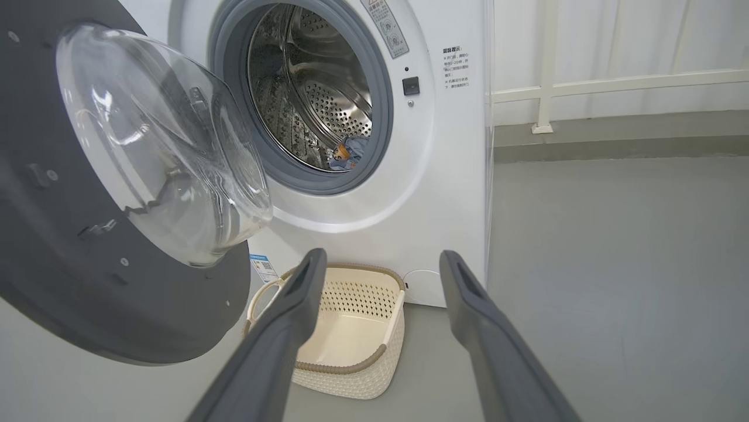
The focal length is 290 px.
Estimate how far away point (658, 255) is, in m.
0.587
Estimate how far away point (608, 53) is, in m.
0.904
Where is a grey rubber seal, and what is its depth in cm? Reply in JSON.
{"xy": [224, 68], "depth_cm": 45.5}
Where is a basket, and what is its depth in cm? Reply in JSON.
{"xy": [349, 353], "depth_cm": 55.8}
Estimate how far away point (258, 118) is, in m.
0.552
